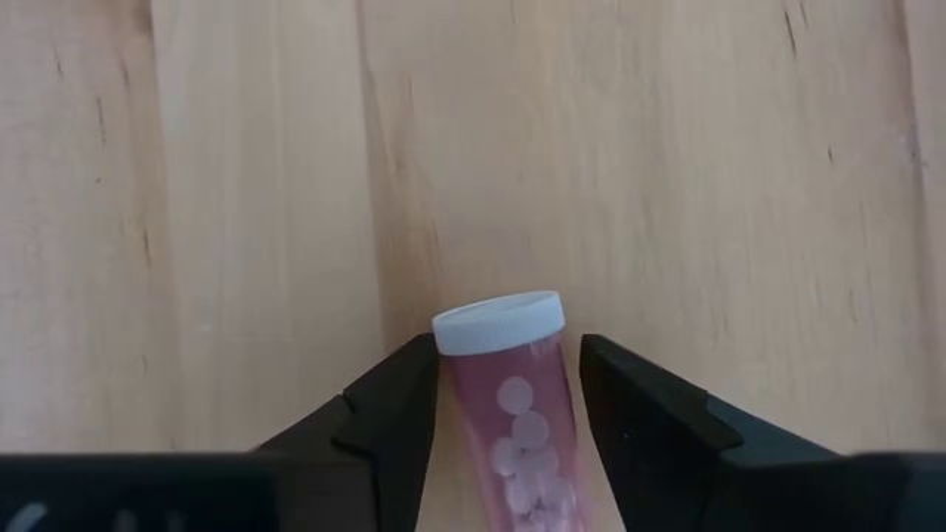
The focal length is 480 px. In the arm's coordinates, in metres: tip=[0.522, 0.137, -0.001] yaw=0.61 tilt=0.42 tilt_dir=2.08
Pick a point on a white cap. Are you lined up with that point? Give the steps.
White cap: pixel (501, 324)
Spot straight below the gripper: (519, 350)
Gap right in the picture: about -0.005 m
Gap up in the picture: about 0.007 m
Picture right, in the arm's axes = (cos(yaw), sin(yaw)) = (cos(0.61), sin(0.61)) = (0.820, 0.573)
Picture up, in the arm's axes = (-sin(yaw), cos(yaw)) = (-0.573, 0.820)
Move = gap right * picture right + gap up * picture up = -0.005 * (0.820, 0.573) + 0.007 * (-0.573, 0.820) = (-0.008, 0.003) m
Target = tip + move = (0.522, 0.137) + (-0.008, 0.003) = (0.514, 0.140) m
Distance to move = sqrt((-0.008)^2 + 0.003^2) = 0.009 m
Lined up (within 0.02 m)? 0.009 < 0.02, so yes
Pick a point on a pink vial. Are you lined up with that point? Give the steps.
Pink vial: pixel (510, 421)
Spot straight below the gripper: (519, 350)
Gap right in the picture: about -0.003 m
Gap up in the picture: about -0.014 m
Picture right, in the arm's axes = (cos(yaw), sin(yaw)) = (cos(0.61), sin(0.61)) = (0.820, 0.573)
Picture up, in the arm's axes = (-sin(yaw), cos(yaw)) = (-0.573, 0.820)
Move = gap right * picture right + gap up * picture up = -0.003 * (0.820, 0.573) + (-0.014) * (-0.573, 0.820) = (0.006, -0.013) m
Target = tip + move = (0.522, 0.137) + (0.006, -0.013) = (0.528, 0.124) m
Distance to move = sqrt(0.006^2 + (-0.013)^2) = 0.014 m
Lined up (within 0.02 m)? 0.014 < 0.02, so yes
